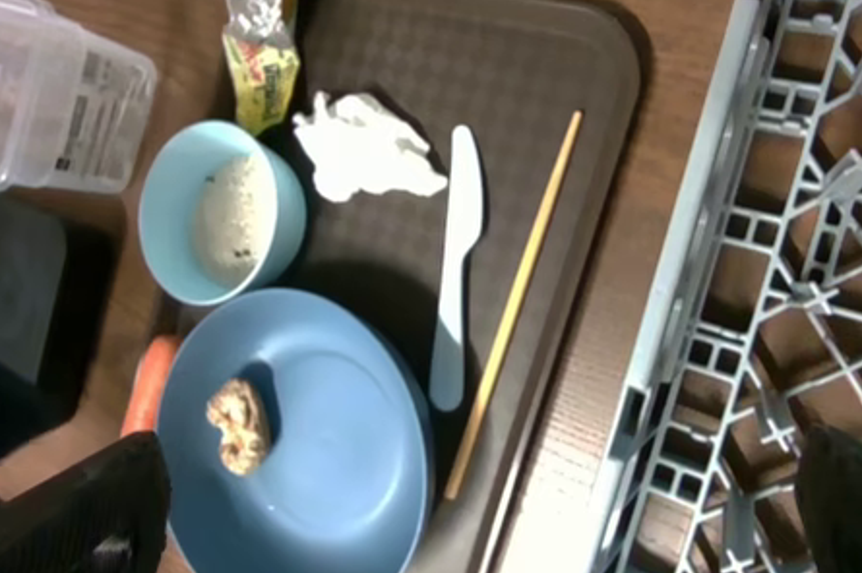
Does a band rising from the image's bottom edge touch the carrot before it touches the light blue cup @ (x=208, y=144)?
[A] yes
[B] no
=> [A] yes
Of the two sideways gaps around the rice, is the gap to the left border the smaller one?
[A] no
[B] yes
=> [B] yes
